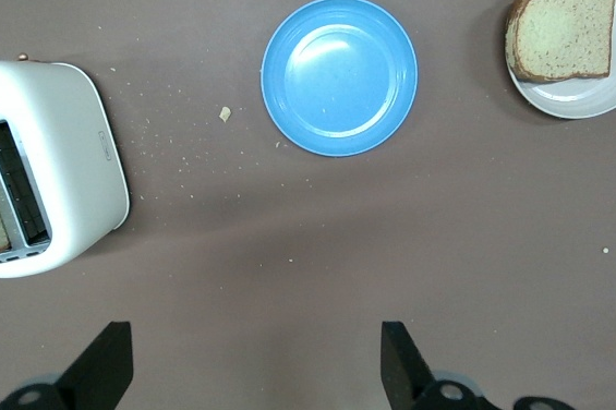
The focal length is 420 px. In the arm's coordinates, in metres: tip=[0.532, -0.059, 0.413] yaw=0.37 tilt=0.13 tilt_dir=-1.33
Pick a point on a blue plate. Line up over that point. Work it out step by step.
Blue plate: pixel (340, 61)
Spot straight below the gripper: (282, 148)
Error right in the picture: about 0.078 m
Error up in the picture: about 0.112 m
Picture right, in the arm's axes = (cos(yaw), sin(yaw)) = (cos(0.37), sin(0.37)) = (0.932, 0.362)
Picture up, in the arm's axes = (-sin(yaw), cos(yaw)) = (-0.362, 0.932)
Move = error right * picture right + error up * picture up = 0.078 * (0.932, 0.362) + 0.112 * (-0.362, 0.932) = (0.032, 0.133) m
Target = tip + move = (0.532, -0.059) + (0.032, 0.133) = (0.564, 0.074) m
Distance to move = sqrt(0.032^2 + 0.133^2) = 0.137 m
Lined up already (within 0.02 m)? 0.137 >= 0.02, so no
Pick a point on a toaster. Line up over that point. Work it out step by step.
Toaster: pixel (33, 117)
Spot straight below the gripper: (282, 148)
Error right in the picture: about -0.239 m
Error up in the picture: about 0.063 m
Picture right, in the arm's axes = (cos(yaw), sin(yaw)) = (cos(0.37), sin(0.37)) = (0.932, 0.362)
Picture up, in the arm's axes = (-sin(yaw), cos(yaw)) = (-0.362, 0.932)
Move = error right * picture right + error up * picture up = -0.239 * (0.932, 0.362) + 0.063 * (-0.362, 0.932) = (-0.246, -0.028) m
Target = tip + move = (0.532, -0.059) + (-0.246, -0.028) = (0.286, -0.087) m
Distance to move = sqrt((-0.246)^2 + (-0.028)^2) = 0.248 m
Lined up already (within 0.02 m)? 0.248 >= 0.02, so no
